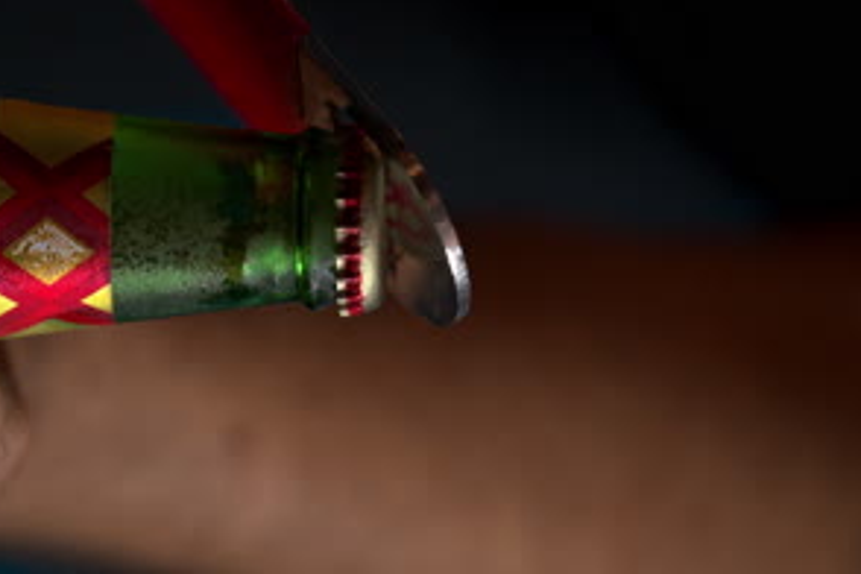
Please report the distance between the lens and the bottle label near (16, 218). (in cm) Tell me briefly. The bottle label near (16, 218) is at a depth of 27.0 cm.
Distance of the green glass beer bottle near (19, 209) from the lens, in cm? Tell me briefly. In camera coordinates, the green glass beer bottle near (19, 209) has a depth of 27.0 cm.
